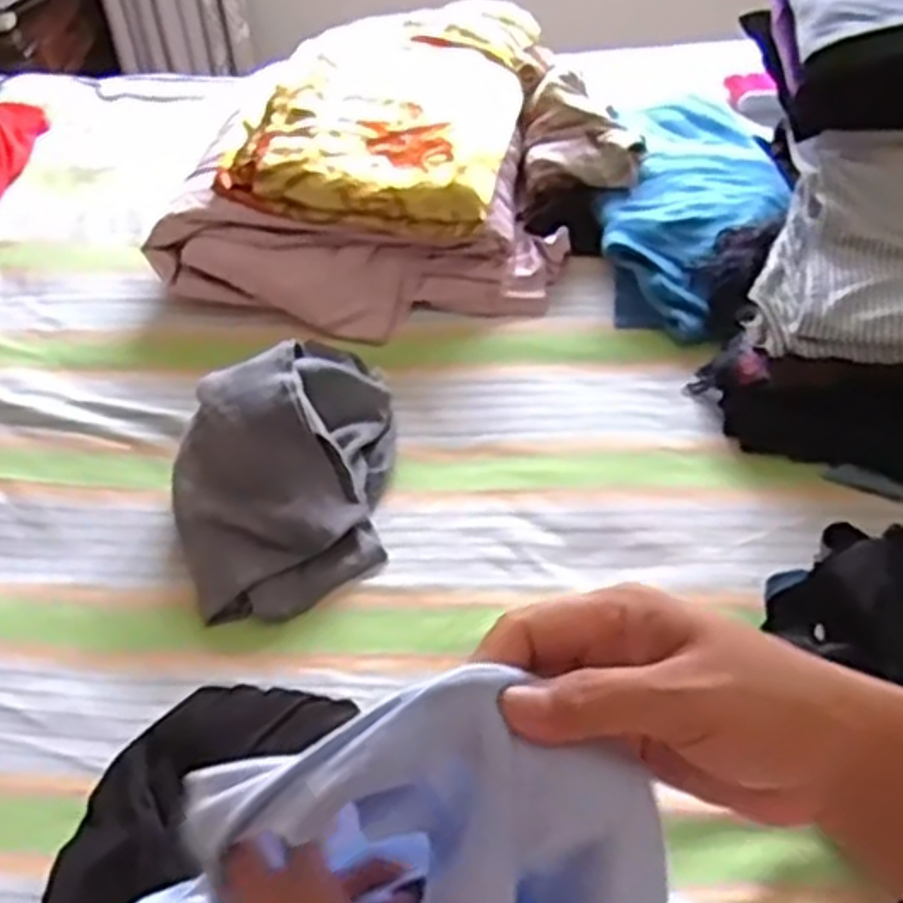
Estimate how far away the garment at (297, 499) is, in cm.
107.2
